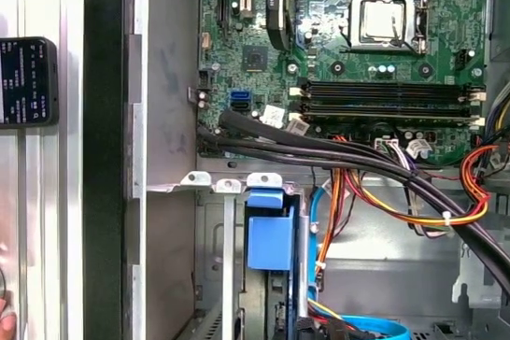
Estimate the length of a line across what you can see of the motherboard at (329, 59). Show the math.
Actual size ≈ 24.4 cm
Edge pixels: (199, 57), (483, 62)
Size in the image = √((483 - 199)² + (62 - 57)²) = 284 px
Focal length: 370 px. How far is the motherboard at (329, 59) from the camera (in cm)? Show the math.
Depth = focal length · actual size / size in the image = 370 · 24.4 / 284 = 31.8 cm
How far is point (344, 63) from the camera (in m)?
0.315
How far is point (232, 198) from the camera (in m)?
0.184
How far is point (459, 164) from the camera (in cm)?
31.4
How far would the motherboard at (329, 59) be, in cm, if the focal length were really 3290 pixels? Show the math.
Depth = focal length · actual size / size in the image = 3290 · 24.4 / 284 = 282.7 cm
